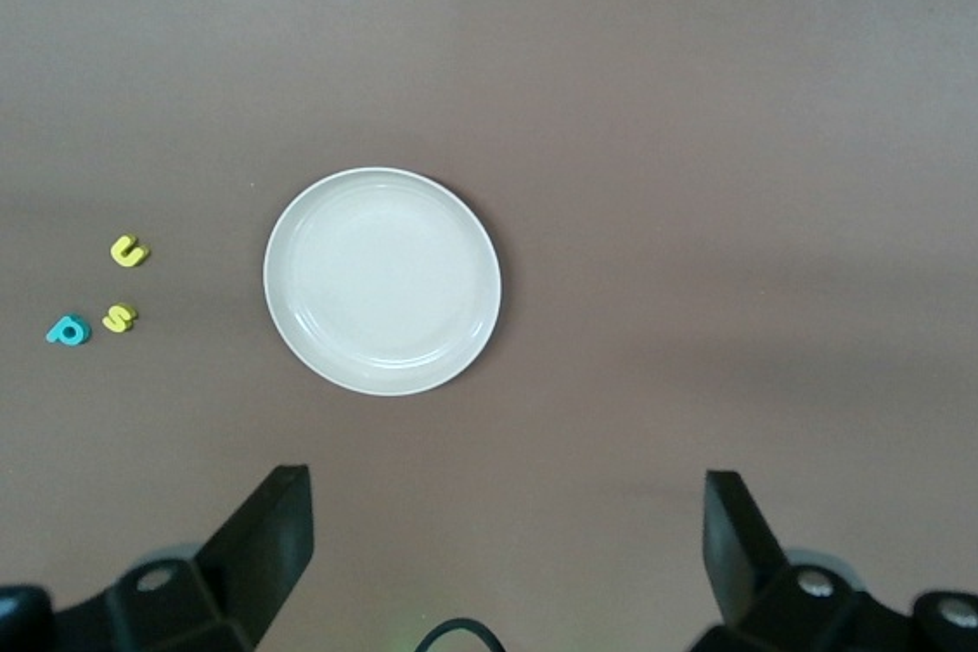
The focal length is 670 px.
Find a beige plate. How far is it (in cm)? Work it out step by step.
Location: (383, 281)
Edges: (263, 281), (501, 281)
Span in pixels = 501 − 263 = 238 px
Physical span ≈ 20.0 cm
Distance from the camera = focal length × physical span ÷ span in pixels = 670 × 20.0 ÷ 238 = 56.3 cm
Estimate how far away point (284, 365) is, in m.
0.60
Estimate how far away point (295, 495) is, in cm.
14.1
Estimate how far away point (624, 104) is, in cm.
54.9
